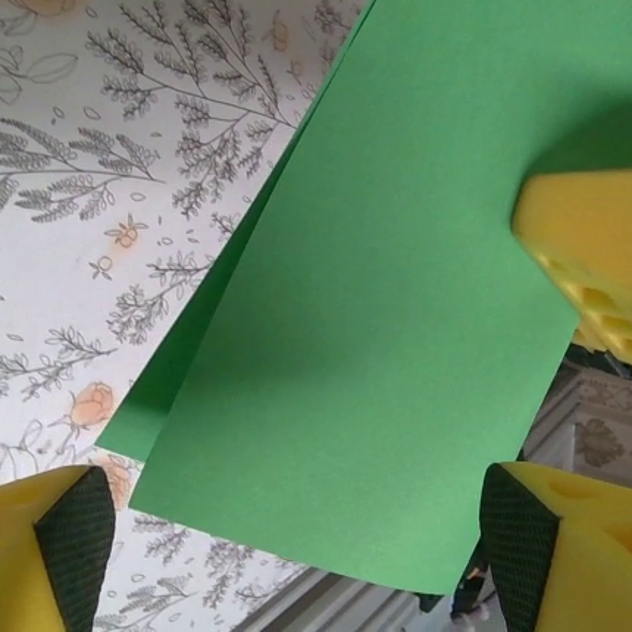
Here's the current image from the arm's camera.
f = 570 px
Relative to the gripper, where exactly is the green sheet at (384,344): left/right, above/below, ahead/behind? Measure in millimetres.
That's 19 millimetres to the right, 5 millimetres up and 36 millimetres forward.

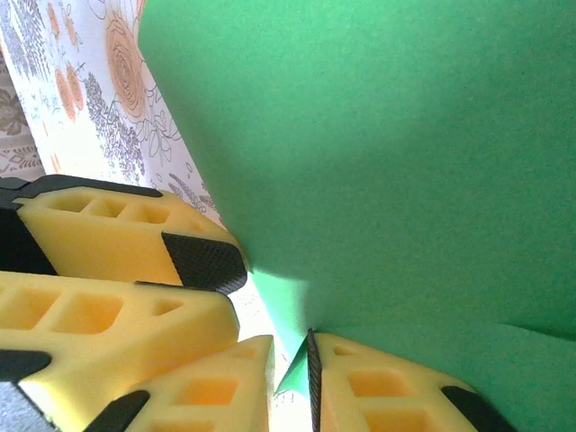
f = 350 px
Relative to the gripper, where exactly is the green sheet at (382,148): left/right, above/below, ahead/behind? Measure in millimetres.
That's 15 millimetres to the right, 56 millimetres up and 8 millimetres back.

